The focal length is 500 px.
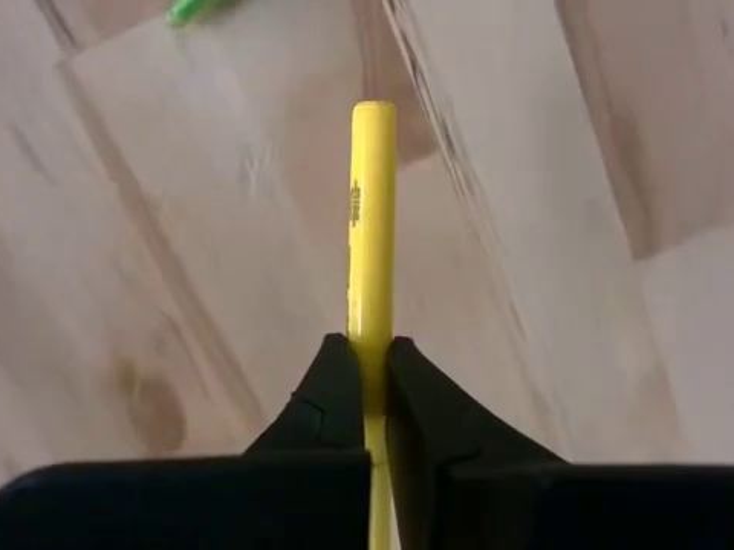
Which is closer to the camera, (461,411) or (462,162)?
(461,411)

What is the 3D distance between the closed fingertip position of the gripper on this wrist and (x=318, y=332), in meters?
0.045

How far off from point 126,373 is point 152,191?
0.185ft

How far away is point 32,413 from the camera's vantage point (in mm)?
146

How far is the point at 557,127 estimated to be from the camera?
14.6cm

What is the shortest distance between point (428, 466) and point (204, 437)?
11.0 centimetres

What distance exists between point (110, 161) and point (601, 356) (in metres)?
0.161

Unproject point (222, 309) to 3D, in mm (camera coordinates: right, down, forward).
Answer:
(-44, 10, 146)

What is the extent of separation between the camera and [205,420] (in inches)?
6.02

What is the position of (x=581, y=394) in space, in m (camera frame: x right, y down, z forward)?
(0.070, 0.039, 0.165)

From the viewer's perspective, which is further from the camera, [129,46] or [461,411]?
[129,46]

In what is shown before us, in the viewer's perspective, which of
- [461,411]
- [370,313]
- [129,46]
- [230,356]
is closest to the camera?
[461,411]

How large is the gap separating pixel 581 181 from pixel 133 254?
0.134 meters

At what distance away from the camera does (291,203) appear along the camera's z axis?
0.467 feet

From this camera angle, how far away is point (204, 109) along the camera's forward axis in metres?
0.134

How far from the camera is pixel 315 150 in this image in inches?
5.51

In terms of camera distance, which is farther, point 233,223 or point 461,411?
point 233,223

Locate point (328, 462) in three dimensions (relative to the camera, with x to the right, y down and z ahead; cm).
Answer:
(-0.3, 1.4, 3.8)

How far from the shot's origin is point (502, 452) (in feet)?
0.201

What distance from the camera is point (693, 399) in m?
0.170

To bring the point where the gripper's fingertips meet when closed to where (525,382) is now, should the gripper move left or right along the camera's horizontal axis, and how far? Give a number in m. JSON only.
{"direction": "right", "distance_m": 0.047}

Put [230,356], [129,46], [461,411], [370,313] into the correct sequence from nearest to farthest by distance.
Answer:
[461,411], [370,313], [129,46], [230,356]

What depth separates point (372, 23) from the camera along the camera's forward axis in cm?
13.5

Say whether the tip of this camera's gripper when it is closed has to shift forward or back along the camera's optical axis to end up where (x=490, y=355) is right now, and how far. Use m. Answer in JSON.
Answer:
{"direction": "forward", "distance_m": 0.049}

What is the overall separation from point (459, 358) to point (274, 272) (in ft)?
0.209

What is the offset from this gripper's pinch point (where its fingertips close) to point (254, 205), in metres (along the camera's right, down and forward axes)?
(-0.036, -0.040, 0.031)

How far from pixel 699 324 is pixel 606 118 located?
0.074 m
